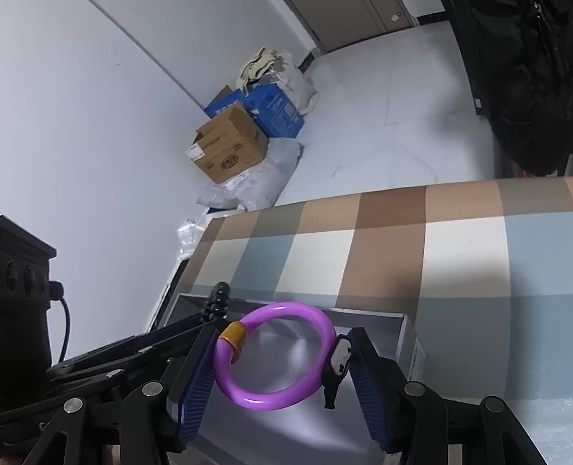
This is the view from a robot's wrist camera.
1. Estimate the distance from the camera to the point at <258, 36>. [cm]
158.8 centimetres
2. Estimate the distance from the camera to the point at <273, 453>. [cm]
14.7 centimetres
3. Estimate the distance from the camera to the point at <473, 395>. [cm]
11.0 centimetres
